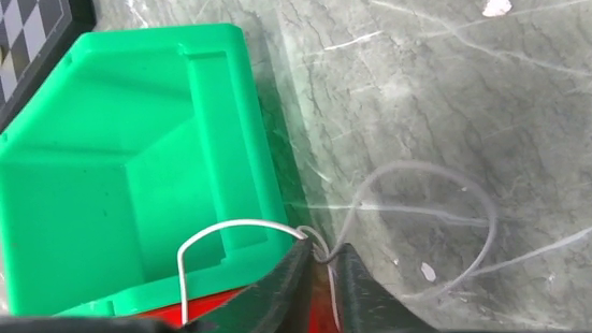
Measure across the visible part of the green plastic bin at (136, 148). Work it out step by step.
Real size ~ 12.0 cm
Edges: (114, 32), (154, 307)
Apparent size = sqrt((154 - 114)**2 + (307 - 32)**2) = 278 px
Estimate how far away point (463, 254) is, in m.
0.168
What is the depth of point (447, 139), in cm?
16.9
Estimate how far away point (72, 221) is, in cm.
27.3
